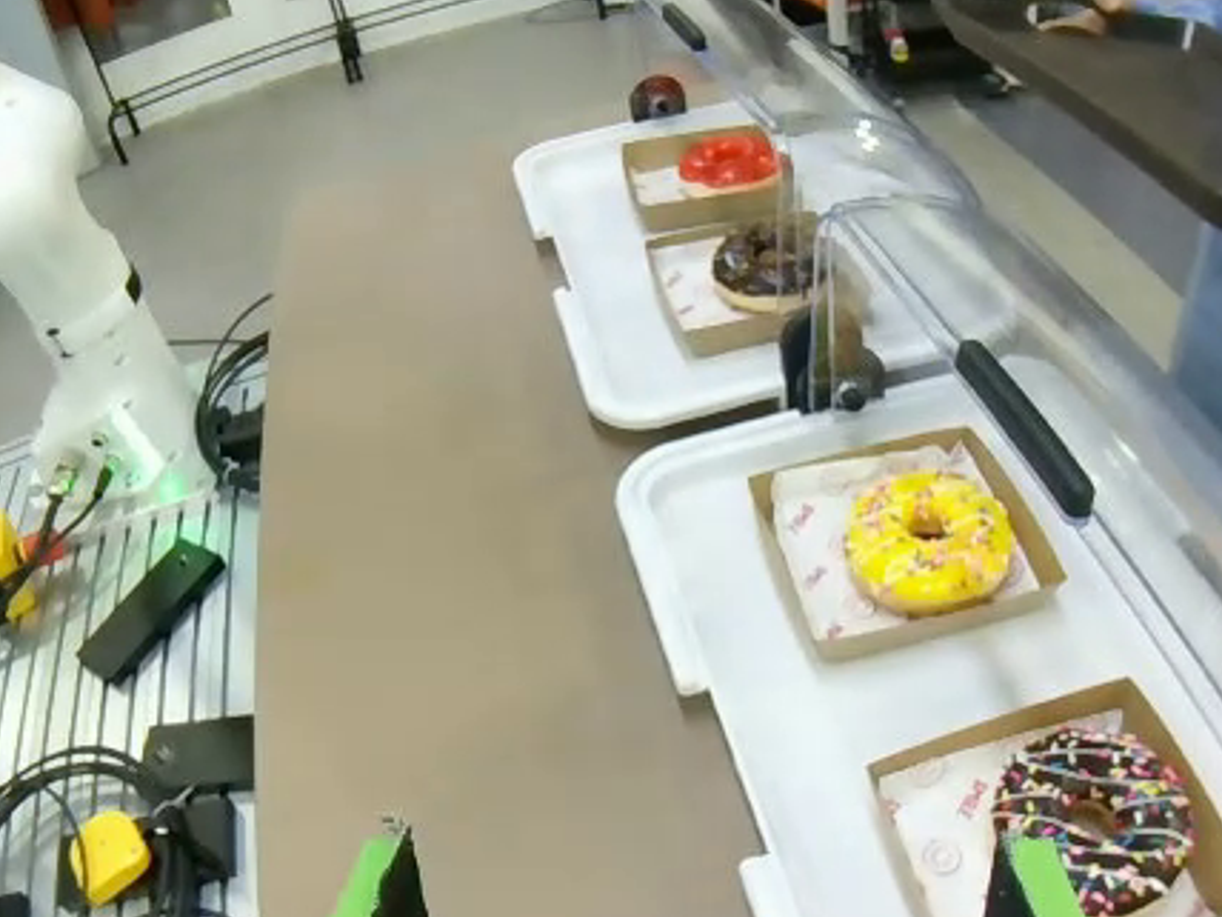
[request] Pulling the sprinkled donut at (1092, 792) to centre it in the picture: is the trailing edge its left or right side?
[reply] right
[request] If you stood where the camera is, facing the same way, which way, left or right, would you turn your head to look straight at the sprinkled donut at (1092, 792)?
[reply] right
